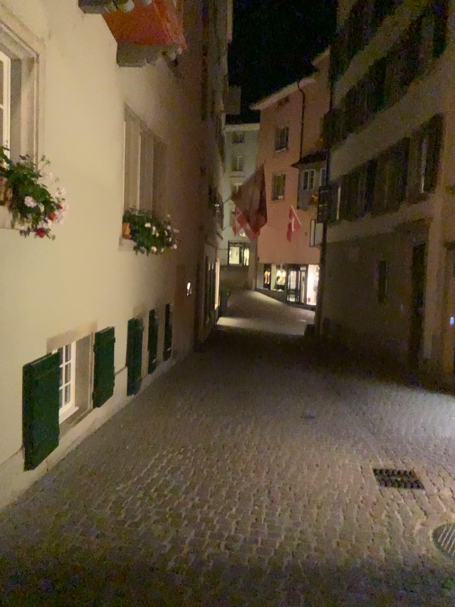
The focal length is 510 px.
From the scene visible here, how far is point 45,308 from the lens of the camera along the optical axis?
414 cm

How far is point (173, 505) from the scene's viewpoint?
12.3 feet

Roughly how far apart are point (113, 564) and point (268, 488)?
62.6 inches

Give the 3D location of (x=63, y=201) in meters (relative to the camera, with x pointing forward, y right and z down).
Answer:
(4.49, -1.44, -0.84)

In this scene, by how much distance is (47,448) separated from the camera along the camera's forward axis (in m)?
4.23

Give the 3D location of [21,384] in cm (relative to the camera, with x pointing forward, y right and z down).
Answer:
(372, -150, 64)

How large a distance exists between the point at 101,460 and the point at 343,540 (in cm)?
224

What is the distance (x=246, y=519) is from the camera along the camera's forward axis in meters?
3.59

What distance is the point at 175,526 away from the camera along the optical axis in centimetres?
342

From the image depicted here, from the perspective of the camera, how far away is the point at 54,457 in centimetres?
445

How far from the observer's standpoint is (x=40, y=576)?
9.06 feet

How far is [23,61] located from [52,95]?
0.30 meters

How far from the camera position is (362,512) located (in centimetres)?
385

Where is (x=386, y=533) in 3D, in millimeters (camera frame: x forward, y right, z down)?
(3543, 1115, 1651)

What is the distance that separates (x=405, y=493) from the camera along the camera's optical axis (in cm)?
427

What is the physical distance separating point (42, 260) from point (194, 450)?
232 centimetres
